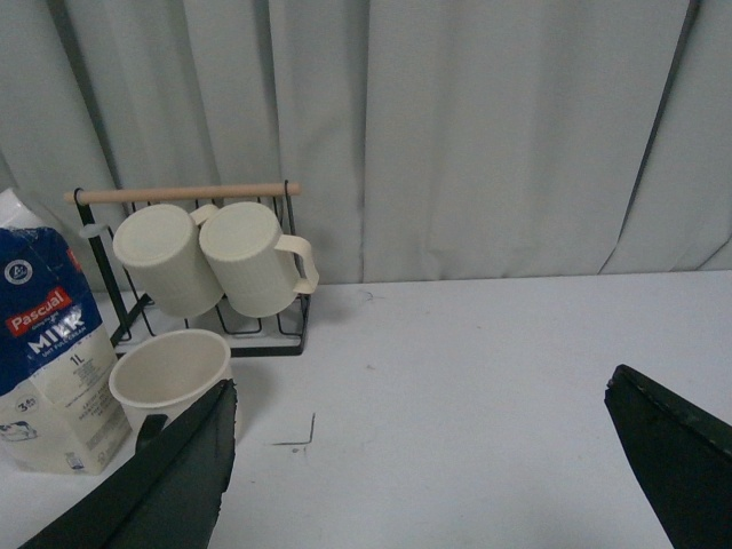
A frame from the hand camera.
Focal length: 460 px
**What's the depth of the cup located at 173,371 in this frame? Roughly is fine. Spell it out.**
forty-two centimetres

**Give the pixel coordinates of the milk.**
52,356

